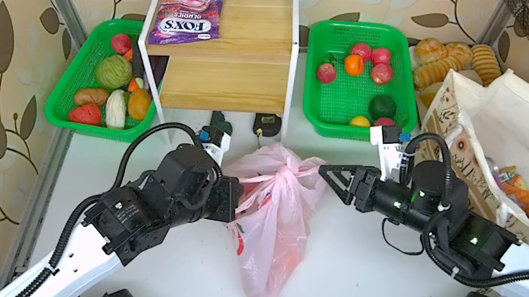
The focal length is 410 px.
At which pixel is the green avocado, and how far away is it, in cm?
(379, 107), 102.8 cm
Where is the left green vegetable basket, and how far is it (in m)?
(106, 93), 1.067 m
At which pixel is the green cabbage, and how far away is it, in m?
(113, 71), 1.058 m
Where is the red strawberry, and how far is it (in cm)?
(83, 113), 99.7 cm
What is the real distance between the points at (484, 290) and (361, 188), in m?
0.204
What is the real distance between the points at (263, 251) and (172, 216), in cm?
22.5
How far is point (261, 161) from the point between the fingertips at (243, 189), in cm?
6.9
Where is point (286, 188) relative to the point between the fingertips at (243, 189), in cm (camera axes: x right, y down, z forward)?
7.5, -1.2, -4.2
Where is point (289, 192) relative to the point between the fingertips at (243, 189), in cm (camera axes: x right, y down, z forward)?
8.0, -0.5, -3.8
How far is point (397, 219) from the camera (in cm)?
63.2
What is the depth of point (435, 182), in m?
0.563
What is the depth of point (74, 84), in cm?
106.0
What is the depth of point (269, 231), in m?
0.694
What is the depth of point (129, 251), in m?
0.496
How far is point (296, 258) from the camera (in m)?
0.796
